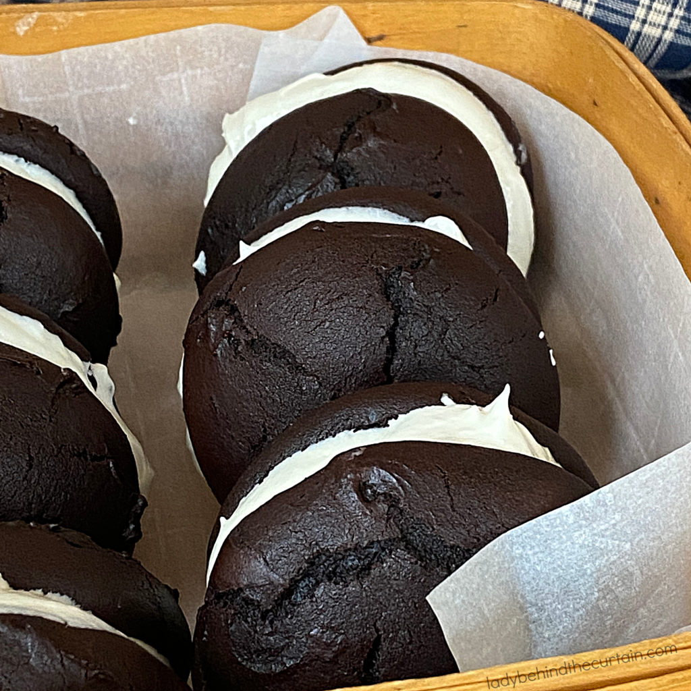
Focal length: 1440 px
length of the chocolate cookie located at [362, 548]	83 mm
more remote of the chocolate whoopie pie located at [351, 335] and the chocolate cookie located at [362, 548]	the chocolate whoopie pie
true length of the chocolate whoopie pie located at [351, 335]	78 mm
